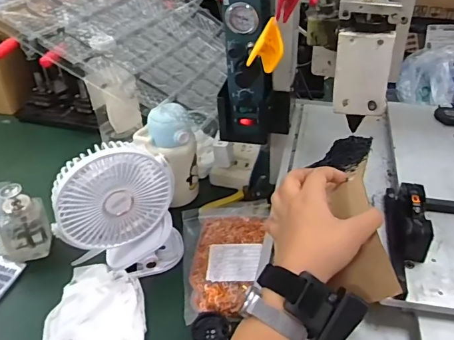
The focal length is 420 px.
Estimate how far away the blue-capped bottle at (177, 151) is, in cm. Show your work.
Endpoints: (149, 111), (197, 195)
Physical size ≈ 16.1 cm
Apparent size = √((197 - 149)² + (195 - 111)²) = 97 px
Depth = focal length × physical size / apparent size = 420 × 16.1 / 97 = 69.7 cm
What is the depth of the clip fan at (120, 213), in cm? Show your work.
Endpoints: (119, 140), (119, 269)
Physical size ≈ 18.1 cm
Apparent size = 269 - 140 = 129 px
Depth = focal length × physical size / apparent size = 420 × 18.1 / 129 = 58.9 cm
